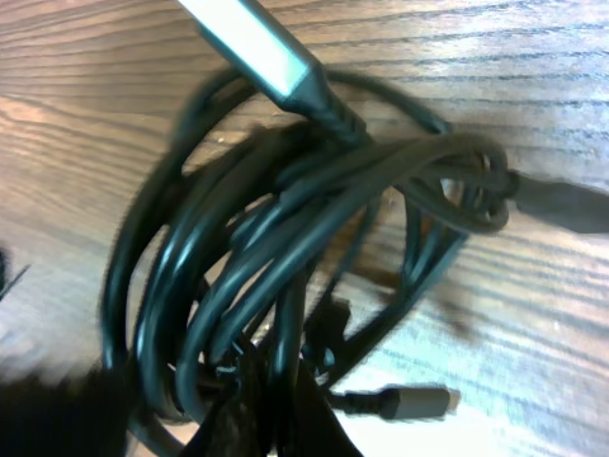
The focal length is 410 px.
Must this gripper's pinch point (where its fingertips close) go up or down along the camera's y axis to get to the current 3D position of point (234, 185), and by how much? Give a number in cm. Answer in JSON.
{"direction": "up", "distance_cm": 4.4}

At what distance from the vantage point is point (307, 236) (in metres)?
0.082

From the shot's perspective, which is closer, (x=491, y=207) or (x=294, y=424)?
(x=294, y=424)

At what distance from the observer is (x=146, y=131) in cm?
19.8

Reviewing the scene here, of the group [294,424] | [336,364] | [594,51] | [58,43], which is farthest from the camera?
[58,43]

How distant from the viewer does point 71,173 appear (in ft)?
0.745

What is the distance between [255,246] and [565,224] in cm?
10.4

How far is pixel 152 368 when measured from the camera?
90mm

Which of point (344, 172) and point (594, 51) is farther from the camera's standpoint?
point (594, 51)

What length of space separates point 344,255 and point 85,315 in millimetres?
174

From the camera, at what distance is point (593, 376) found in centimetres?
13.8

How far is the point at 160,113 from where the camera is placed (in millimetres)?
193

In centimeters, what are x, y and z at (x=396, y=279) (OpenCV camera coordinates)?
(3.5, 2.0, 16.0)

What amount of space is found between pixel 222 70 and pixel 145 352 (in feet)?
0.409

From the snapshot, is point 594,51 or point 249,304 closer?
point 249,304

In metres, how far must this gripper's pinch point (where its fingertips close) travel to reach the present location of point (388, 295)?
0.078

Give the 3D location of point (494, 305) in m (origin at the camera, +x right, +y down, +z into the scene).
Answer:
(0.066, 0.027, 0.147)

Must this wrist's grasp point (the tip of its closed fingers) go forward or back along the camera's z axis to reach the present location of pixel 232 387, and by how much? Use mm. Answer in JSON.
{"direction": "back", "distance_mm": 21}

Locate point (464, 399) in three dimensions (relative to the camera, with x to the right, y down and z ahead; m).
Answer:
(0.060, 0.064, 0.157)

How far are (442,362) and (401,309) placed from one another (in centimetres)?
2.8

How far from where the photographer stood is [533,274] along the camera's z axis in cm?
14.0

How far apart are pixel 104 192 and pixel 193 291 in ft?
0.515

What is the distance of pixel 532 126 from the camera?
132 mm

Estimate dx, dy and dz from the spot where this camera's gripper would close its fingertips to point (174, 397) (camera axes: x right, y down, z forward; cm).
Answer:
(-2.5, 0.6, 0.0)

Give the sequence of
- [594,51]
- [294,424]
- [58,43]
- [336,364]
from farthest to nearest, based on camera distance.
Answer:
[58,43] → [336,364] → [594,51] → [294,424]

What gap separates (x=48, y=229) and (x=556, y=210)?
0.860 ft

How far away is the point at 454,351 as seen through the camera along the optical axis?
0.155 metres
